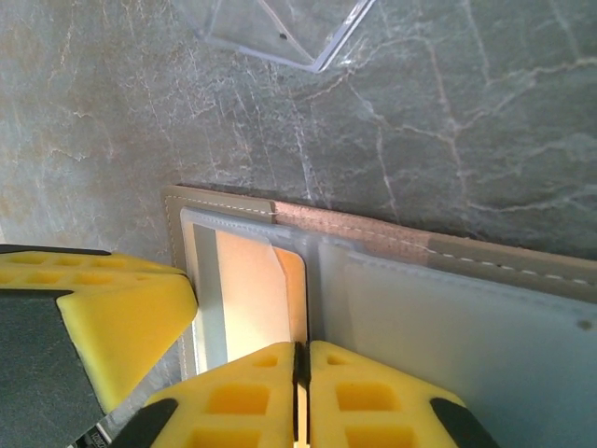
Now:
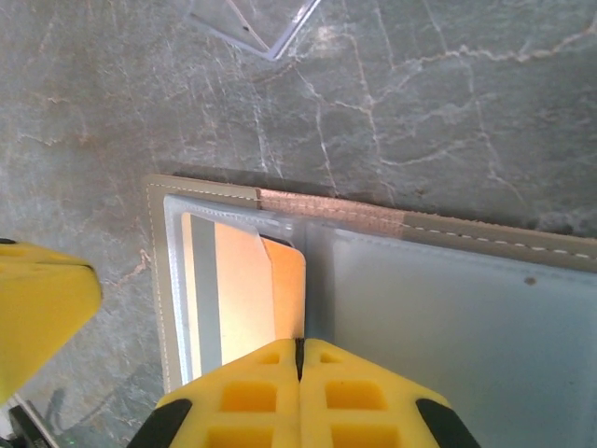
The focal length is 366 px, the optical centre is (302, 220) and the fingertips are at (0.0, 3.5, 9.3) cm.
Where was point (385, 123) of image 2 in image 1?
[475, 156]
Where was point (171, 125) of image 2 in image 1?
[199, 146]
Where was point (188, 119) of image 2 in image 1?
[219, 140]
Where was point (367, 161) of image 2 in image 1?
[448, 202]
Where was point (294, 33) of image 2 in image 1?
[345, 37]
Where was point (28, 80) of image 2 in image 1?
[53, 93]
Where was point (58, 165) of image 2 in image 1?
[89, 181]
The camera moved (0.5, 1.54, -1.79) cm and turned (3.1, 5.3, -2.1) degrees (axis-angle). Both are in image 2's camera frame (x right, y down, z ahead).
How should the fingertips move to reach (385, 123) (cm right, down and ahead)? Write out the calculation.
Match in image 1: (475, 156)
Lens distortion: small
With the camera's turn undone = (475, 156) rotated by (-3.1, -5.3, 2.1) degrees = (436, 184)
Parallax in y = 184 − 123 = 61 px
Pixels from centre = 184 − 220 = -36 px
Depth = (focal length × move down − pixels from centre × move ahead) ÷ parallax = (366 × 1.54 − (-36) × (-1.79)) ÷ 61 = (563.64 − 64.44) ÷ 61 = 499.2 ÷ 61 = 8.2 cm
Right of the camera = (x − centre x) × depth ÷ focal length = (385 − 302) × 8.2 ÷ 366 = 1.9 cm
Down from the camera = (y − centre y) × depth ÷ focal length = (123 − 220) × 8.2 ÷ 366 = -2.2 cm
From the fingertips = (right, down, depth) − fingertips = (1.9, -2.2, 8.2) − (0.0, 3.5, 9.3) = (1.9, -5.7, -1.1) cm
If I closed now, would that point be between the fingertips? no
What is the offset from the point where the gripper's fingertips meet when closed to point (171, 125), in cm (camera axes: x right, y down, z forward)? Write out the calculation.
Match in image 1: (199, 146)
Lens distortion: small
With the camera's turn undone = (199, 146) rotated by (-3.1, -5.3, 2.1) degrees = (165, 160)
Parallax in y = 160 − 125 = 35 px
Pixels from centre = 160 − 220 = -60 px
Depth = (focal length × move down − pixels from centre × move ahead) ÷ parallax = (366 × 1.54 − (-60) × (-1.79)) ÷ 35 = (563.64 − 107.4) ÷ 35 = 456.24 ÷ 35 = 13.0 cm
Right of the camera = (x − centre x) × depth ÷ focal length = (171 − 302) × 13.0 ÷ 366 = -4.7 cm
Down from the camera = (y − centre y) × depth ÷ focal length = (125 − 220) × 13.0 ÷ 366 = -3.4 cm
From the fingertips = (right, down, depth) − fingertips = (-4.7, -3.4, 13.0) − (0.0, 3.5, 9.3) = (-4.7, -6.9, 3.7) cm
If I closed now, would that point be between the fingertips? no
